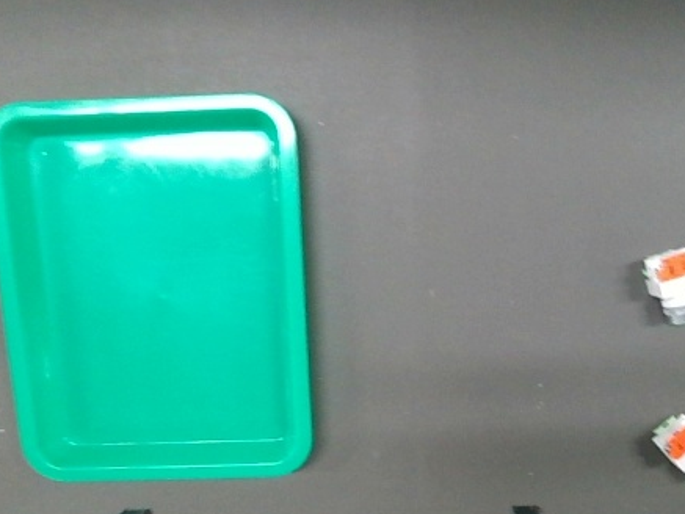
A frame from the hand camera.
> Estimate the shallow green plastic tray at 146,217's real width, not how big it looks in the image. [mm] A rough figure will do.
Approx. 264 mm
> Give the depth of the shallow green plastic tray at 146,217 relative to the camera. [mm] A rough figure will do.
Approx. 539 mm
